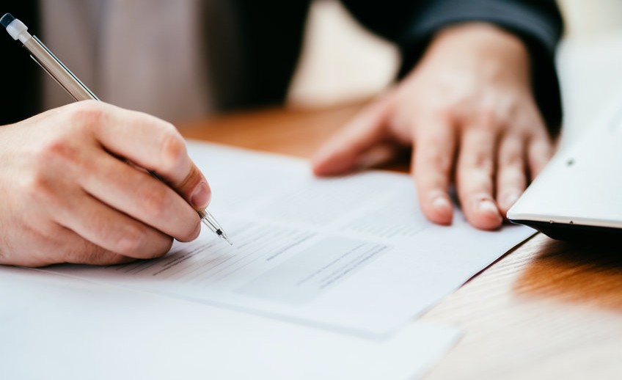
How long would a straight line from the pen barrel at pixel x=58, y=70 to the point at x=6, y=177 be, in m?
~0.058 metres
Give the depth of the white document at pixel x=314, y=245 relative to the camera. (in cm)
~47.7 centimetres
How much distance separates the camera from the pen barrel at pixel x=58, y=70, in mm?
~460 millimetres
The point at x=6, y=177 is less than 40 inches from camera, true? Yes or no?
yes
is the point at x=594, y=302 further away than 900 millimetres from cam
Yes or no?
no
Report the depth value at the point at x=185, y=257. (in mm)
~470 millimetres
